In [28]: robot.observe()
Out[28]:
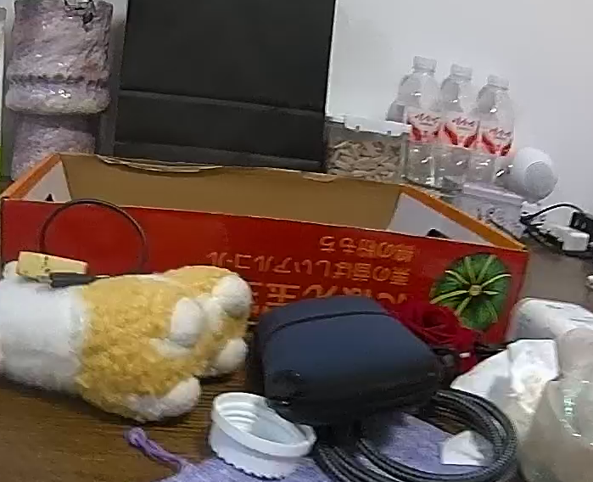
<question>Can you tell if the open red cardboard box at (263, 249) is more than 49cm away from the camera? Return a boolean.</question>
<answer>false</answer>
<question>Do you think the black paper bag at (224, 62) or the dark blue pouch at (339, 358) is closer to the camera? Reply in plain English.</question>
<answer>Of the dark blue pouch at (339, 358) and the black paper bag at (224, 62), the one nearer the lens is the dark blue pouch.</answer>
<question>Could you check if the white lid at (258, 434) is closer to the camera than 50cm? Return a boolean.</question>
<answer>true</answer>
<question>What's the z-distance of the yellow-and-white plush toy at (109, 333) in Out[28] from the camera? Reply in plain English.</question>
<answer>Seen from the camera, the yellow-and-white plush toy at (109, 333) in Out[28] lies at a depth of 24.0cm.</answer>
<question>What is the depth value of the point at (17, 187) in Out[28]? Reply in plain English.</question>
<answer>In camera coordinates, the point at (17, 187) in Out[28] has a depth of 35.8cm.</answer>
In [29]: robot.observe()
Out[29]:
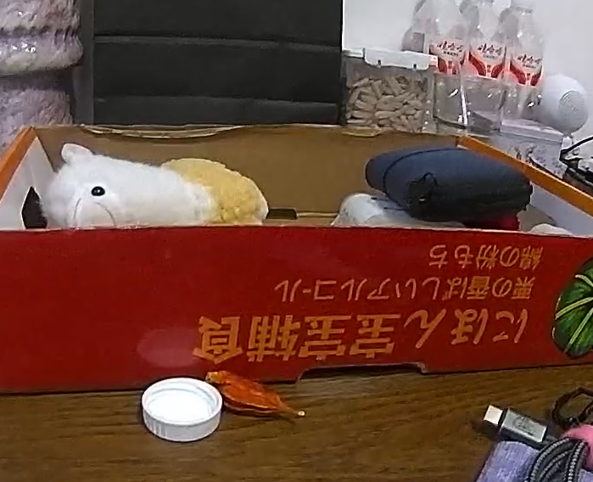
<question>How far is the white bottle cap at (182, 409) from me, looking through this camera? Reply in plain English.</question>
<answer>From the lens, the white bottle cap at (182, 409) is about 22.5cm away.</answer>
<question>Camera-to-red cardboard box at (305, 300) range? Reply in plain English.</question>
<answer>The distance between the camera and the red cardboard box at (305, 300) comes out to 24.8cm.</answer>
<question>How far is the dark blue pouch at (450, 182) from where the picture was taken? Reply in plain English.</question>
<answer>Relative to the camera, the dark blue pouch at (450, 182) sits at a depth of 31.5cm.</answer>
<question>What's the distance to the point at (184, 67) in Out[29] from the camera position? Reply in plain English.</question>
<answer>The distance between the lens and the point at (184, 67) in Out[29] is 62.7cm.</answer>
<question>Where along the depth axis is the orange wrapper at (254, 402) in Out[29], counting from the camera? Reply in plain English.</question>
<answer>In camera coordinates, the orange wrapper at (254, 402) in Out[29] has a depth of 23.7cm.</answer>
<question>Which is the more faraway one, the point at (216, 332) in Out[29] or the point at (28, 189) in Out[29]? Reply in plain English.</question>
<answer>Depth comparison of the point at (216, 332) in Out[29] and the point at (28, 189) in Out[29]: the farther is the point at (28, 189) in Out[29].</answer>
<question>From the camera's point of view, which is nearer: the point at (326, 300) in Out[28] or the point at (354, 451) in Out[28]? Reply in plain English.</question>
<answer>When the point at (326, 300) in Out[28] and the point at (354, 451) in Out[28] are compared by distance to the camera, the closer is the point at (354, 451) in Out[28].</answer>
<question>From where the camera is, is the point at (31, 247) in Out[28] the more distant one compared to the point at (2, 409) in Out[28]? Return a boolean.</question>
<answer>true</answer>
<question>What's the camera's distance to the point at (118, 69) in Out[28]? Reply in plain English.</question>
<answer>The point at (118, 69) in Out[28] lies at roughly 78.6cm from the camera.</answer>
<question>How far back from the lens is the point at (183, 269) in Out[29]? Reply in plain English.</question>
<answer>The point at (183, 269) in Out[29] appears at a camera distance of 22.9cm.</answer>
